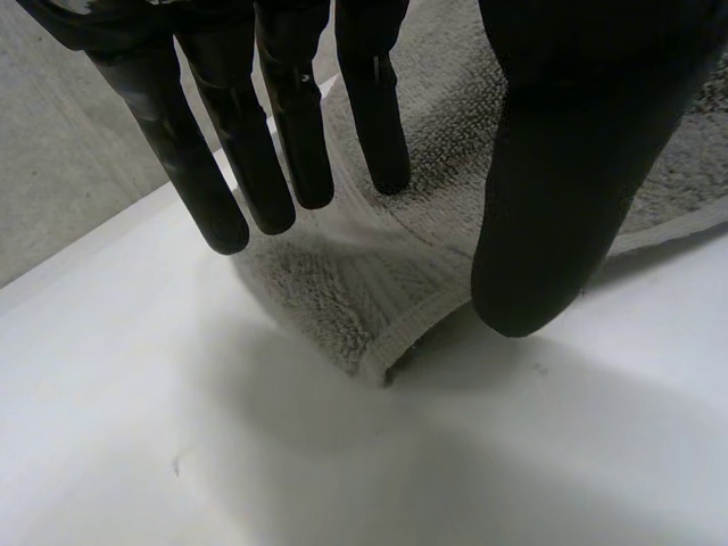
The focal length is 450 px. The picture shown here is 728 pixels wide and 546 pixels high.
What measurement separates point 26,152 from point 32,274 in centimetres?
14.2

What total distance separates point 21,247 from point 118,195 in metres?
0.125

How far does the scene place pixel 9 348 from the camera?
36.8 centimetres

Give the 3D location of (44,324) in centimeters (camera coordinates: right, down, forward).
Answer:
(-27.4, 4.1, 37.9)

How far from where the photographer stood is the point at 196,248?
1.269 feet

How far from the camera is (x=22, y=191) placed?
0.515 metres

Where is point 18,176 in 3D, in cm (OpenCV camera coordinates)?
(-40.0, -11.6, 51.1)

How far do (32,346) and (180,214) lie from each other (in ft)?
0.600

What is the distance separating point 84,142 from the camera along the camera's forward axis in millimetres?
548

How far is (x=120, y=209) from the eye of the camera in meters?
0.582

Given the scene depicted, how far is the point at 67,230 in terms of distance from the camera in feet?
1.801

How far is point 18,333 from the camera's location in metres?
0.386

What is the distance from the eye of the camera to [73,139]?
0.540m

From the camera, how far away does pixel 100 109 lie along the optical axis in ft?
1.816

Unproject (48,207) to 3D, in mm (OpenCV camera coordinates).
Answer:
(-382, -84, 533)
